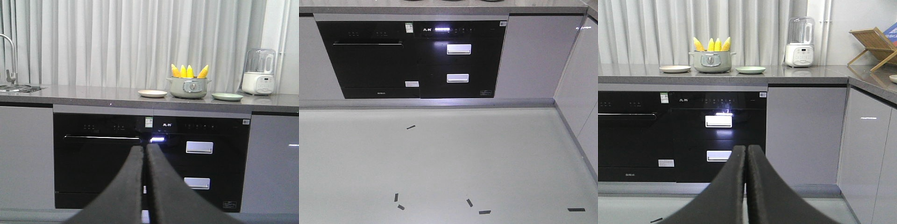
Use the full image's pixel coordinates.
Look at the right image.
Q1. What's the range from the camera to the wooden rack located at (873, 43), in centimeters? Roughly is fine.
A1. 162 cm

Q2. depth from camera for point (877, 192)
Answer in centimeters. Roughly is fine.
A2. 104 cm

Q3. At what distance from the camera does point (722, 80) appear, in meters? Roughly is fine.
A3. 1.34 m

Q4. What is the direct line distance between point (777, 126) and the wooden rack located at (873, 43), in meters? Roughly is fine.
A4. 0.91 m

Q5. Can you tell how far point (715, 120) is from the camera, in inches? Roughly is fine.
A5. 56 in

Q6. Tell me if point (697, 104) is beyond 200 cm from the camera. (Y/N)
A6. N

